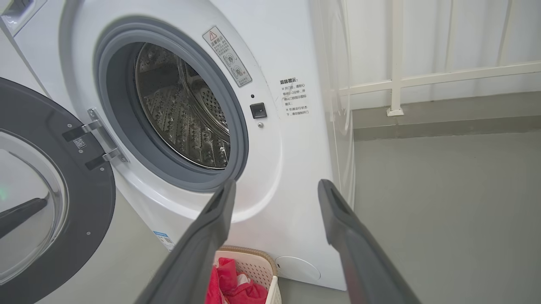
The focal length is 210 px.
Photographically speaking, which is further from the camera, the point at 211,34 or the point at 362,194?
the point at 362,194

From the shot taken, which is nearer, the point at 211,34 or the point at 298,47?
the point at 298,47

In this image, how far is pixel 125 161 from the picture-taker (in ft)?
1.58

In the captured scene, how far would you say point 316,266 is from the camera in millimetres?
406

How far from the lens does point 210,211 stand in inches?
3.02

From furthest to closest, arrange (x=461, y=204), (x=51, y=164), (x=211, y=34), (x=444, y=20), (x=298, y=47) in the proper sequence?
(x=444, y=20) → (x=461, y=204) → (x=51, y=164) → (x=211, y=34) → (x=298, y=47)

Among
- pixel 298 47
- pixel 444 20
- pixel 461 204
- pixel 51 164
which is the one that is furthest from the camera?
pixel 444 20

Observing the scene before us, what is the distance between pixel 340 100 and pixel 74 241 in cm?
59.1

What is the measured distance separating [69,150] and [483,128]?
49.08 inches

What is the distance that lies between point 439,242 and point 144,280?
0.81 metres

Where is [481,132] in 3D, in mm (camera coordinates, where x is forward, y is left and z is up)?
(741, -799, 74)

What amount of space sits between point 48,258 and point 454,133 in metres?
1.25

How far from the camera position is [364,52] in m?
0.84

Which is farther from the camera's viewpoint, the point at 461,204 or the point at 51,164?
the point at 461,204

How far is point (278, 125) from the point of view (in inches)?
11.25

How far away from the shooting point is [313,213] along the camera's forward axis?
33.0cm

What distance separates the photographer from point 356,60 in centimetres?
86.1

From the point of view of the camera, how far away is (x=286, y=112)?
0.26 metres

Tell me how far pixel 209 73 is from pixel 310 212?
0.26 meters

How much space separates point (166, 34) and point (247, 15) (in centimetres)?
13.1

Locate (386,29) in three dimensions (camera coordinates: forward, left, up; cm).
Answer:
(77.1, -45.0, 47.0)

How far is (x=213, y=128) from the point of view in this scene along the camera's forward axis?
693mm

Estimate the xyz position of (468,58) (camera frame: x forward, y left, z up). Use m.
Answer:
(0.738, -0.753, 0.356)
